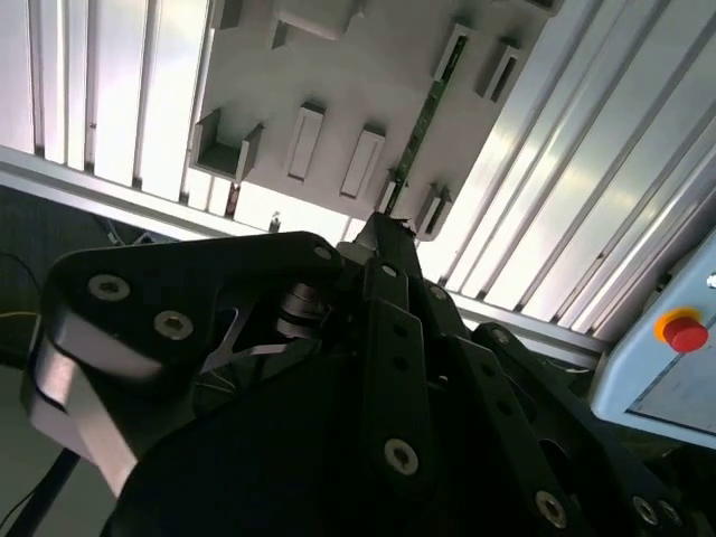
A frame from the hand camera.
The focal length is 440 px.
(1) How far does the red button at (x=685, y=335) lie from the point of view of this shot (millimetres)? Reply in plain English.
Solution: Seen from the camera, the red button at (x=685, y=335) lies at a depth of 353 millimetres.
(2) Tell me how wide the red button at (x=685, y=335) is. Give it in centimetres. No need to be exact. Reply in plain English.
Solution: A gripper closing on the red button at (x=685, y=335) needs an opening of about 3 centimetres.
